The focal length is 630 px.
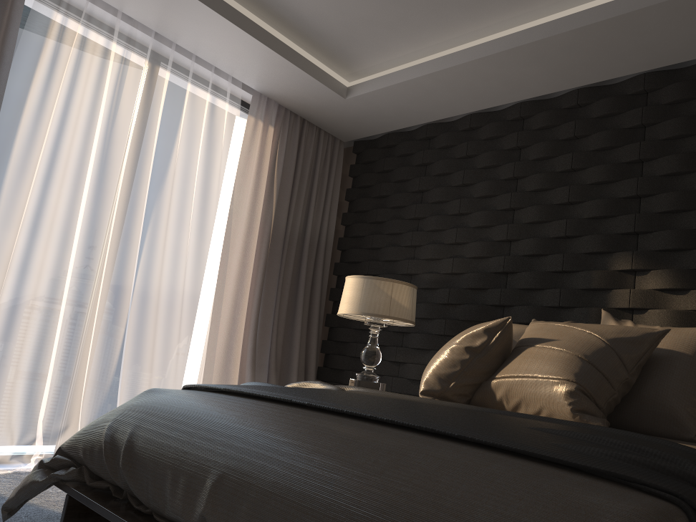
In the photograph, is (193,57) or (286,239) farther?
(286,239)

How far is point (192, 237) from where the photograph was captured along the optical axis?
4.17 m

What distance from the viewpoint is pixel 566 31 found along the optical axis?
9.97 feet

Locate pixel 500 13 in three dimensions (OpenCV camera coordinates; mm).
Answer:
(818, -1332, 3309)

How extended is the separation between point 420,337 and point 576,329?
71.8 inches

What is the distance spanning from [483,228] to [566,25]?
1.33 metres

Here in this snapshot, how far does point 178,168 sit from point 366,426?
2950 mm

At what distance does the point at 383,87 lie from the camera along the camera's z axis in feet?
13.3

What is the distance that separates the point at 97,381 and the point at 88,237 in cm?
80

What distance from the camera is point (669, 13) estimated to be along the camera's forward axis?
8.99 ft

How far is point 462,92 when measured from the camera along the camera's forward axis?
3.90 meters

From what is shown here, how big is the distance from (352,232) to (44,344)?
2209 millimetres

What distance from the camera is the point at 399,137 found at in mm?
4696

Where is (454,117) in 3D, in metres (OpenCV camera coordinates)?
(0.75, -1.02, 4.40)

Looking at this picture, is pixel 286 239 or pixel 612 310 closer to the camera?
pixel 612 310

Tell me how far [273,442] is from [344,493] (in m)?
0.31

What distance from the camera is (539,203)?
11.9ft

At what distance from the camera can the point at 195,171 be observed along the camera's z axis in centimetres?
410

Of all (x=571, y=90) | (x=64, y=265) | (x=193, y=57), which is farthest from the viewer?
(x=193, y=57)

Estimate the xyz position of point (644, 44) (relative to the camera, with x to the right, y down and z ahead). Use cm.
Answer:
(149, -109, 301)

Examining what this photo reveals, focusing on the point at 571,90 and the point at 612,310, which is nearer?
the point at 612,310

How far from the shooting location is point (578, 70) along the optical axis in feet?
11.1

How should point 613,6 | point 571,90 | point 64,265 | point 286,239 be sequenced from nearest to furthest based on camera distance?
point 613,6
point 64,265
point 571,90
point 286,239
